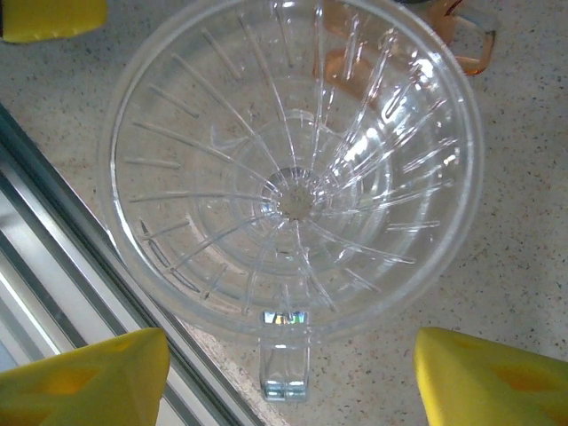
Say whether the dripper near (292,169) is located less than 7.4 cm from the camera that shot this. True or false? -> false
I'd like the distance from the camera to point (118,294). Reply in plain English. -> Maybe 26.6 cm.
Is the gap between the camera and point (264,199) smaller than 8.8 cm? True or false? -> false
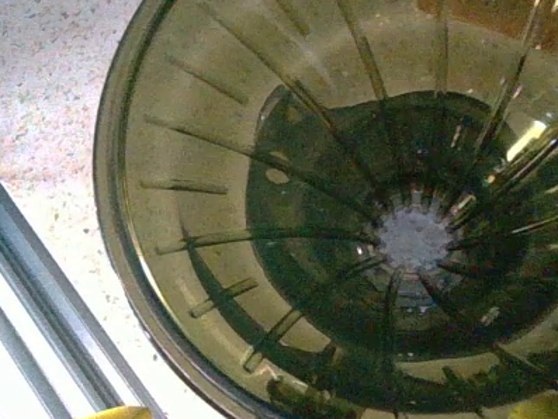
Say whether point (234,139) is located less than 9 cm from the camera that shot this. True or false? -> false
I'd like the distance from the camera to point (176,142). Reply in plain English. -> Maybe 10.7 cm.
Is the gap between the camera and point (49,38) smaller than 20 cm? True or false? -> false
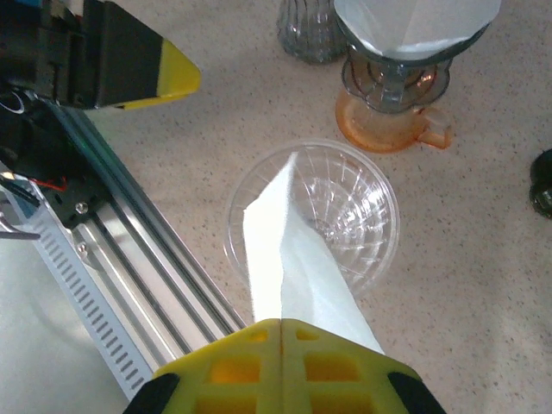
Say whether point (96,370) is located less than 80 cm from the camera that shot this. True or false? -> true
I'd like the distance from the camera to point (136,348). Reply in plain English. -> Maybe 38.0 cm.
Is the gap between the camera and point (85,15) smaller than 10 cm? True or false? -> false
